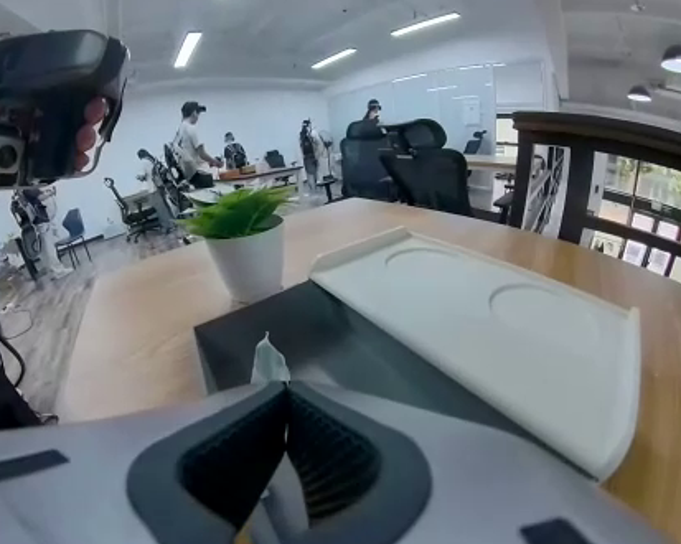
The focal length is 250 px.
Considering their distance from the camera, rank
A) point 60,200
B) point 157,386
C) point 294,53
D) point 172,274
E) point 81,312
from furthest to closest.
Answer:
point 294,53
point 60,200
point 81,312
point 172,274
point 157,386

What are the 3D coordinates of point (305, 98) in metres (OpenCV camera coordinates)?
(-0.681, -4.182, 5.143)

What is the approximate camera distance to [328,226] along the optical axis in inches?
23.87

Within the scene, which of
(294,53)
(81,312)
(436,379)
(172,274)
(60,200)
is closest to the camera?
(436,379)

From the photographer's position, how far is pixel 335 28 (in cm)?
389.3

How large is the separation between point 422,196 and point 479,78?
15.119ft

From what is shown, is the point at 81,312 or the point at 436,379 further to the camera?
the point at 81,312

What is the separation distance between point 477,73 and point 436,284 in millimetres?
5781

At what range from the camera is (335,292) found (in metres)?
0.21

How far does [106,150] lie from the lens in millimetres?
2945

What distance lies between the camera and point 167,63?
9.957 ft

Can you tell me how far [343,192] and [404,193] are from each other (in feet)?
3.66

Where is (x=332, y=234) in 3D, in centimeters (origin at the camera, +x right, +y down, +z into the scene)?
(-1.7, -8.2, 54.9)

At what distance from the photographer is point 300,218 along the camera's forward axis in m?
0.69

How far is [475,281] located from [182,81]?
227.66 inches

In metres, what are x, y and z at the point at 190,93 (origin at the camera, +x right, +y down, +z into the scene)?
(-2.809, -3.558, 3.585)

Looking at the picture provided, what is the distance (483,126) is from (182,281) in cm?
565.3

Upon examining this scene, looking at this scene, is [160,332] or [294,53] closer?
[160,332]

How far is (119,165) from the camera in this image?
3.19 m

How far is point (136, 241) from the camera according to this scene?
3154 millimetres

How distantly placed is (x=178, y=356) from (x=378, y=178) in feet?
7.69

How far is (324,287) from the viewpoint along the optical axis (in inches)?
8.81

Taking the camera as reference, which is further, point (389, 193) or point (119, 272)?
point (389, 193)
